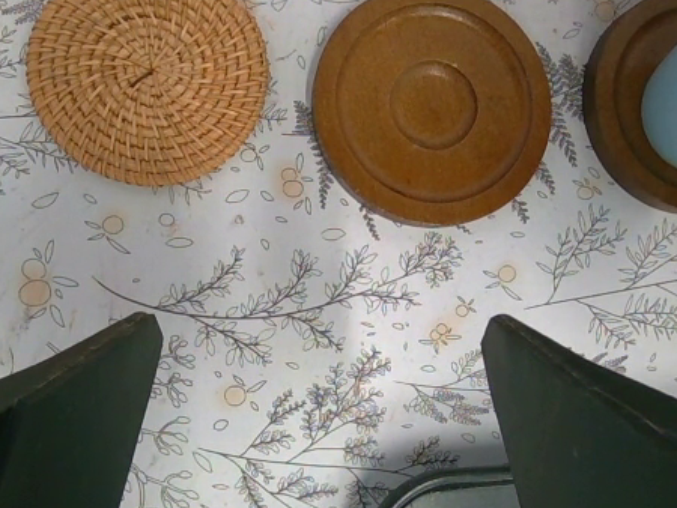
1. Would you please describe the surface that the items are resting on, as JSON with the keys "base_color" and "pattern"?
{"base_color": "white", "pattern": "leafy branches and small round fruits or flowers"}
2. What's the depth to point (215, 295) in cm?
Around 25.1 cm.
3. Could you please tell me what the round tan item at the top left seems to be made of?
It seems to be made of woven rattan or wicker.
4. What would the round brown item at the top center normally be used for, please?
Holding a cup or drink
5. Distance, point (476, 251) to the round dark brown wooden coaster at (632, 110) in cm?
Approximately 10.0 cm.
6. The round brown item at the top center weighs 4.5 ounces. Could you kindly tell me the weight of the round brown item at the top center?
4.5 ounces
